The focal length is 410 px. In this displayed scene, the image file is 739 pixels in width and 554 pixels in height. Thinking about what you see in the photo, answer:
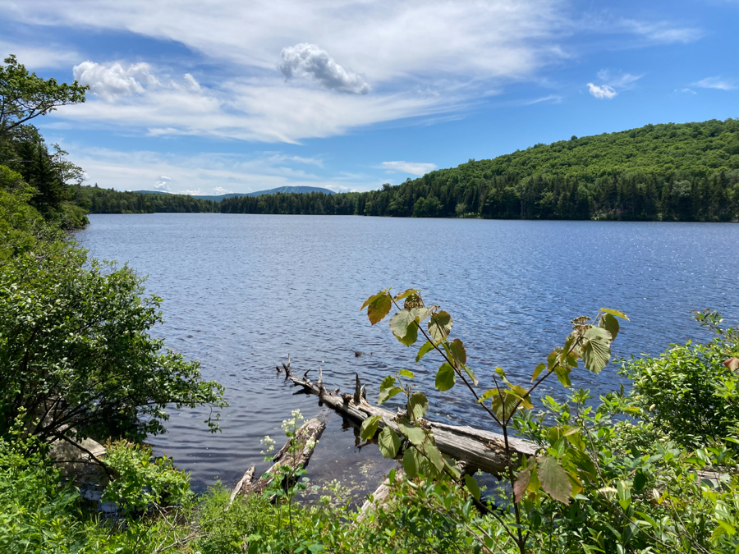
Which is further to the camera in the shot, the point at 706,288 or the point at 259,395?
the point at 706,288

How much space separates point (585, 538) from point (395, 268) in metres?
37.8

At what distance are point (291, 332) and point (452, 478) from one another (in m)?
18.2

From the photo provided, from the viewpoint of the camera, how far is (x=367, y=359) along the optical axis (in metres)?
17.1

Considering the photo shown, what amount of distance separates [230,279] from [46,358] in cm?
2857

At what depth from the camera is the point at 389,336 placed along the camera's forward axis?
20.2 metres

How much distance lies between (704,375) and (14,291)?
1116 cm

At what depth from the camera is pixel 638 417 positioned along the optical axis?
7.76 meters

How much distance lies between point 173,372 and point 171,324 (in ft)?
47.3

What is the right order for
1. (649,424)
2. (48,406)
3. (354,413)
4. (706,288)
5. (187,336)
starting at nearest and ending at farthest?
(649,424) → (48,406) → (354,413) → (187,336) → (706,288)

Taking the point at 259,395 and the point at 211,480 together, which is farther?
the point at 259,395

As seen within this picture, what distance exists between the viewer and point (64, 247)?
41.4ft

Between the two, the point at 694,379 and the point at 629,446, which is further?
the point at 694,379

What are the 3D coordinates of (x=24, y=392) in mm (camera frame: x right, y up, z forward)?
(-5856, -1964, 7027)

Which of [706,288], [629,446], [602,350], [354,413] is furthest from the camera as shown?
[706,288]

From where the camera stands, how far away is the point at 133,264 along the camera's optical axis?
41.4 meters

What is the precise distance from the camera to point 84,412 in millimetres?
7504

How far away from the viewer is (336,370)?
16094 millimetres

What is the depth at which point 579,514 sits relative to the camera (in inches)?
107

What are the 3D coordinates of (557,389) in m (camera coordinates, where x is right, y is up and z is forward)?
(6.17, -3.68, 13.56)

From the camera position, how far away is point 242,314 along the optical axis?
23.6 meters

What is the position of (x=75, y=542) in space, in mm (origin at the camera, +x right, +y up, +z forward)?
(-3053, -2751, 4297)

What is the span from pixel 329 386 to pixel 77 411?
8328 mm
